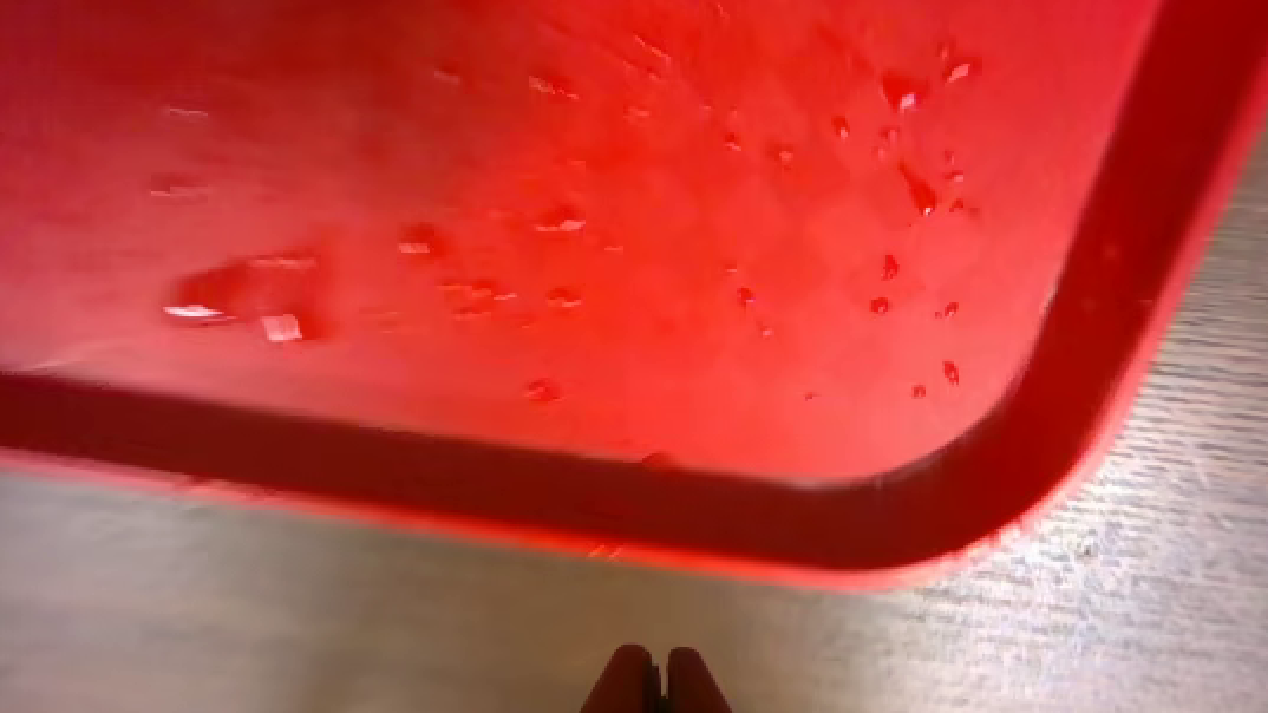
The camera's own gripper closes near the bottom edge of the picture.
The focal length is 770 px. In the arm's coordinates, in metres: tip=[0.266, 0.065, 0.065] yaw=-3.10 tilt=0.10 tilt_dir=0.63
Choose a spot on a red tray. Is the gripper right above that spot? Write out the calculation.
Red tray: at (669, 272)
Going straight down, the gripper lands at: (686, 397)
Error right in the picture ≈ -0.004 m
Error up in the picture ≈ 0.027 m
Picture right, in the arm's axes = (cos(yaw), sin(yaw)) = (cos(-3.10), sin(-3.10)) = (-0.999, -0.042)
Picture up, in the arm's axes = (-sin(yaw), cos(yaw)) = (0.042, -0.999)
Move = error right × picture right + error up × picture up = -0.004 × (-0.999, -0.042) + 0.027 × (0.042, -0.999) = (0.005, -0.027) m
Goal = tip + move = (0.266, 0.065) + (0.005, -0.027) = (0.271, 0.038) m
Length of the move = √(0.005² + (-0.027)²) = 0.027 m
Lined up (within 0.02 m)? 0.027 ≥ 0.02, so no
